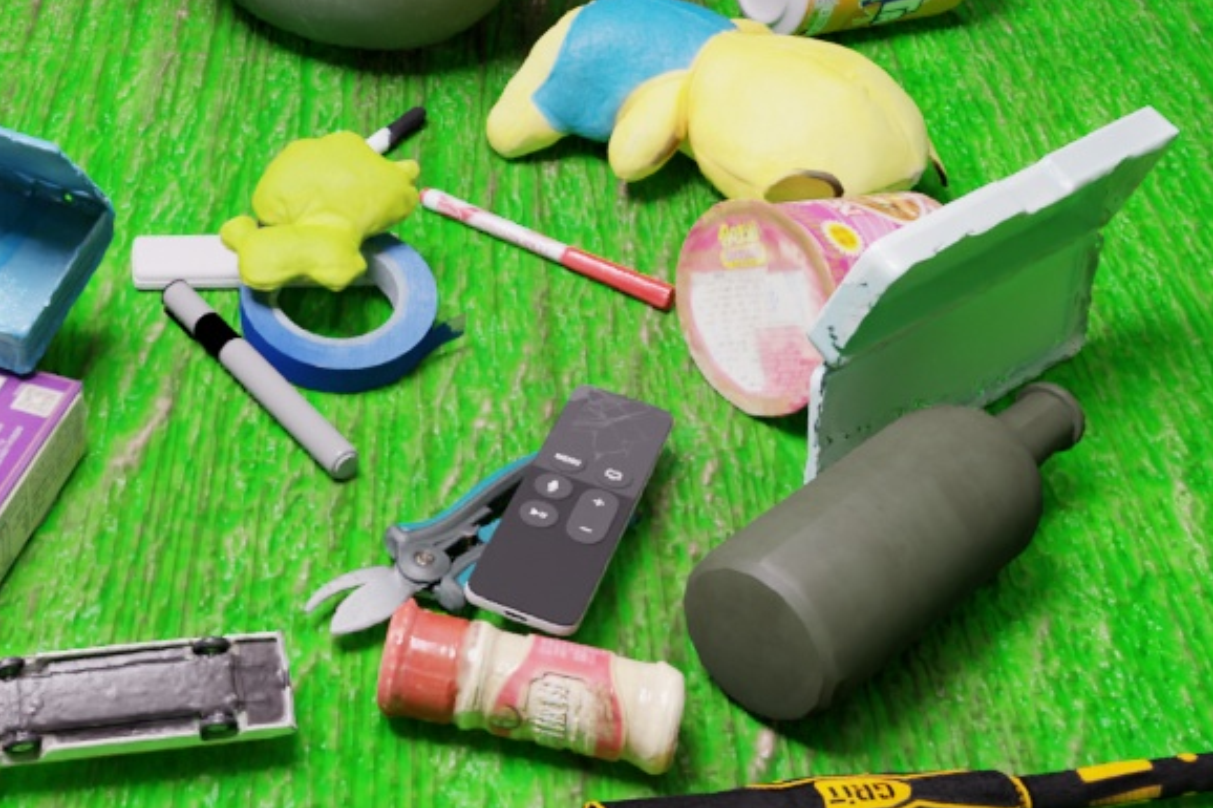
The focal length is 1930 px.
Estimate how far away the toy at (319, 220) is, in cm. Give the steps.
Edge pixels: (226, 221), (401, 220)
Actual span ≈ 8.0 cm
Apparent span = √((401 − 226)² + (221 − 220)²) = 175 px
Depth = focal length × actual span ÷ apparent span = 1930 × 8.0 ÷ 175 = 88.2 cm
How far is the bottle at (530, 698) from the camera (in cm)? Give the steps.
Edge pixels: (381, 656), (681, 724)
Actual span ≈ 11.2 cm
Apparent span = √((681 − 381)² + (724 − 656)²) = 308 px
Depth = focal length × actual span ÷ apparent span = 1930 × 11.2 ÷ 308 = 70.2 cm
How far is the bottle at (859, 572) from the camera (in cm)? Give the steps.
Edge pixels: (707, 673), (1081, 407)
Actual span ≈ 18.1 cm
Apparent span = √((1081 − 707)² + (673 − 407)²) = 459 px
Depth = focal length × actual span ÷ apparent span = 1930 × 18.1 ÷ 459 = 76.1 cm
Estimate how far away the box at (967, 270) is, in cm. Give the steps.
Edge pixels: (804, 481), (1175, 129)
Actual span ≈ 21.9 cm
Apparent span = √((1175 − 804)² + (481 − 129)²) = 511 px
Depth = focal length × actual span ÷ apparent span = 1930 × 21.9 ÷ 511 = 82.7 cm
